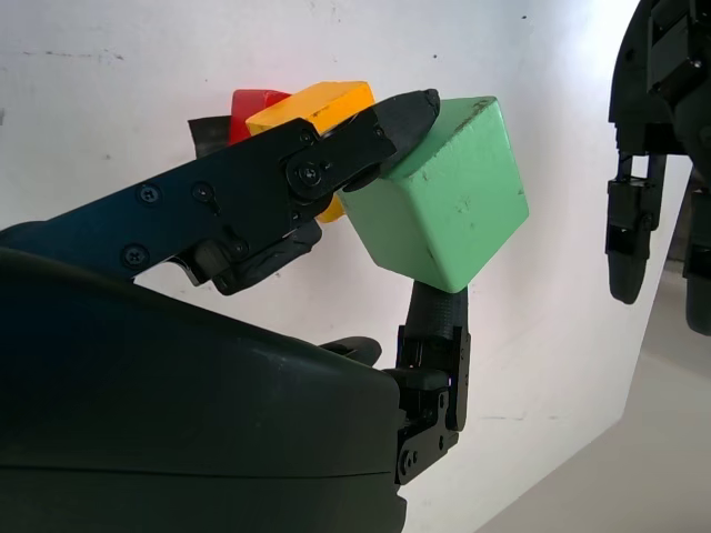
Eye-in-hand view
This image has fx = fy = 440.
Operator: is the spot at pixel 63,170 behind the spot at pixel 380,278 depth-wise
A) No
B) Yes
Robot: A
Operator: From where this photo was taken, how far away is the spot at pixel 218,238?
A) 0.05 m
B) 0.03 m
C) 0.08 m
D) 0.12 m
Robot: C
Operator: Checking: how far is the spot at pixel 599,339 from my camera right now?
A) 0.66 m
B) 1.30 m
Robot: A
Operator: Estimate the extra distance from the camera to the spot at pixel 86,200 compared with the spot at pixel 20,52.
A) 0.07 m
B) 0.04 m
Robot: B
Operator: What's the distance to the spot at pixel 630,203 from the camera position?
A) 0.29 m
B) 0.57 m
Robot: A
